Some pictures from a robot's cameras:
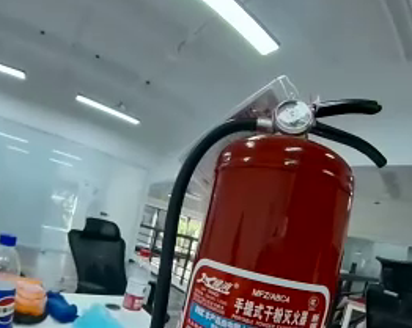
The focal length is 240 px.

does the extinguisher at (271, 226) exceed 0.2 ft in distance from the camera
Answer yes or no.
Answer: yes
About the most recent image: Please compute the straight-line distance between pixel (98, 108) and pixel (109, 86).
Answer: Roughly 2.0 ft.
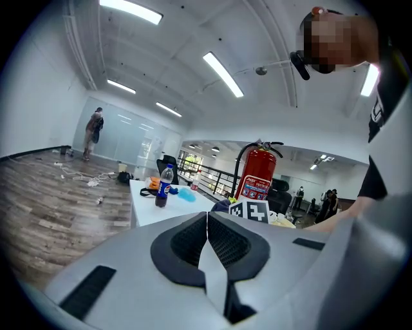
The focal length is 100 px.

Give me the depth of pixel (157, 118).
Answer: The camera is 14.7 ft from pixel (157, 118).
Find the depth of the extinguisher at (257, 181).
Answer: Its depth is about 1.1 ft.
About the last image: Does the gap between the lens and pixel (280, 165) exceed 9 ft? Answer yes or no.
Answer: yes
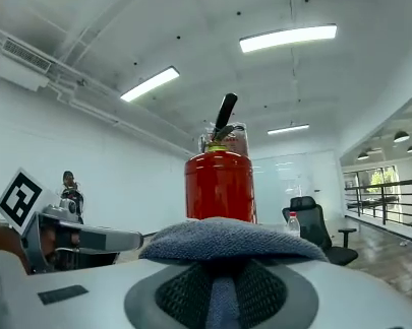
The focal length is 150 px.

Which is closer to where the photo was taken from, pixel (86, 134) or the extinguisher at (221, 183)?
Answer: The nearer one is the extinguisher at (221, 183).
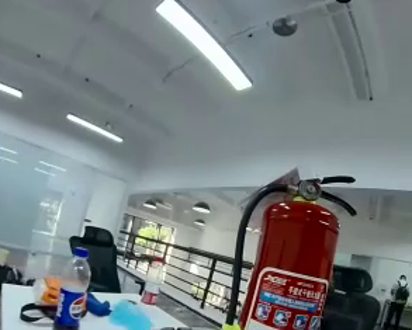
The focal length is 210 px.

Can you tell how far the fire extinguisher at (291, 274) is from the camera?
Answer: Estimated at 0.9 ft.
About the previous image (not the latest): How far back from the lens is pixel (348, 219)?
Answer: Somewhere near 11.1 ft.
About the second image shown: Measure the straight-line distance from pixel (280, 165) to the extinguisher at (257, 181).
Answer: 17.2 ft
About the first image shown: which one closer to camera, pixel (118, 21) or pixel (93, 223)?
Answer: The closer one is pixel (93, 223).
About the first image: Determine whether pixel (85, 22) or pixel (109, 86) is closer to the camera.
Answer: I'd say pixel (85, 22).
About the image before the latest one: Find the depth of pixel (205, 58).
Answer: Maybe 8.9 ft.
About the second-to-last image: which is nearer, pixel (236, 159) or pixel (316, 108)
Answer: Pixel (236, 159) is closer.
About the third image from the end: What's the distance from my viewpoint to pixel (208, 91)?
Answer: It's 10.2 ft away.
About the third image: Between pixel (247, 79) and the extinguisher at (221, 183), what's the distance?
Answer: I get 12.4 ft.
